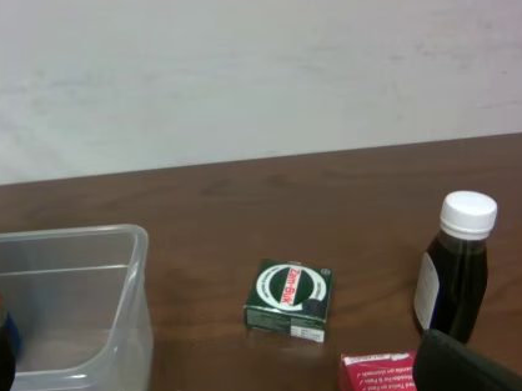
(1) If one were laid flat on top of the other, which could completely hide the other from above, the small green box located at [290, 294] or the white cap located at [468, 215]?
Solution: the small green box
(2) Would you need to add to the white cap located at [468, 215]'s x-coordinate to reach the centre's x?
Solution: no
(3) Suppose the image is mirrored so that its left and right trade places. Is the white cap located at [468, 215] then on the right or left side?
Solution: left
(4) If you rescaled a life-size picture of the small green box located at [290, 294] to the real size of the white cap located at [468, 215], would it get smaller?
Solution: yes
